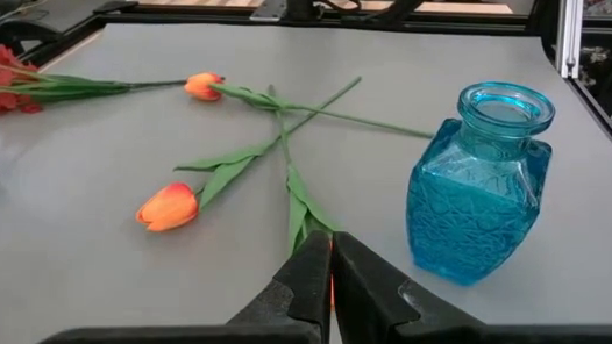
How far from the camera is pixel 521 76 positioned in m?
0.49

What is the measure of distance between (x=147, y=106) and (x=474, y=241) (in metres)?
0.39

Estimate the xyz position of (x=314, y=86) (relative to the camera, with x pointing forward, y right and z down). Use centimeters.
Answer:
(48.1, 1.0, -10.8)

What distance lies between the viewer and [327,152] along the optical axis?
0.38 m

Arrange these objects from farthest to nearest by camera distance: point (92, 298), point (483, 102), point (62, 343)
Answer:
point (92, 298) → point (483, 102) → point (62, 343)

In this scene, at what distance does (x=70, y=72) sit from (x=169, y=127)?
23.4cm

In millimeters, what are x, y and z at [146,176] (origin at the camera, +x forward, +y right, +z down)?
(353, -152, 4)

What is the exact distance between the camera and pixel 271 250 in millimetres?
285

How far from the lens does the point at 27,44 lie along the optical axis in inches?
23.51

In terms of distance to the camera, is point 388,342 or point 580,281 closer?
point 388,342

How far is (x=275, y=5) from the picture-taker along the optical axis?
2.239 feet

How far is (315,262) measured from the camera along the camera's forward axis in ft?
0.27

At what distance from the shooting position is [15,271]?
0.890 ft

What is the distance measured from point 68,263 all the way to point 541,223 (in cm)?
37.2

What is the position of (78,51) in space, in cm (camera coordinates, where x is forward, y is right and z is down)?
(58.0, -35.6, -18.8)

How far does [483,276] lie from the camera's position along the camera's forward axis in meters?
0.24

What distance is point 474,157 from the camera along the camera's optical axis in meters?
0.21

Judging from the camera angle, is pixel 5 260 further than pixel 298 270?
Yes

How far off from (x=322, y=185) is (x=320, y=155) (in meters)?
0.04

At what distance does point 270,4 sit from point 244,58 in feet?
0.67

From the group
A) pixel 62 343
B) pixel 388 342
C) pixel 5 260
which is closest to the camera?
pixel 62 343

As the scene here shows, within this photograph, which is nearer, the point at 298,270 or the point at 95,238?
the point at 298,270

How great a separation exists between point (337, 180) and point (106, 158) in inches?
9.20
